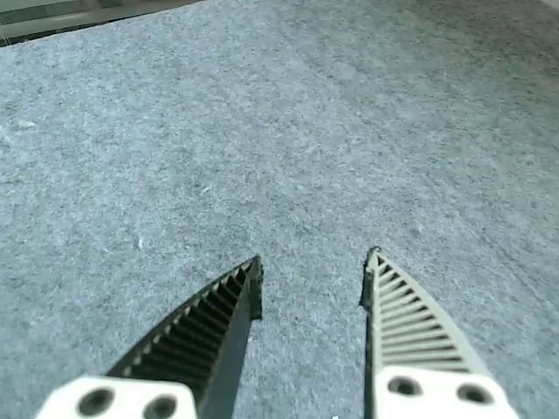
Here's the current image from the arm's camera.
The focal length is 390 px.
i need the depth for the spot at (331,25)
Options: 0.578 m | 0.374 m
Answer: 0.374 m
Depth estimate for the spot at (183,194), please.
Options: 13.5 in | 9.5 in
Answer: 9.5 in
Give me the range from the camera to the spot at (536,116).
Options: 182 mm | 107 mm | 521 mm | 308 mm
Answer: 308 mm
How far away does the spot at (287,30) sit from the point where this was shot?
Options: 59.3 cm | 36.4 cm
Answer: 36.4 cm
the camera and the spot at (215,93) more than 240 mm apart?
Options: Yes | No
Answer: Yes
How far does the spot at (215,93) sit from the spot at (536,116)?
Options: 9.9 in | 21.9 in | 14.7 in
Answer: 9.9 in
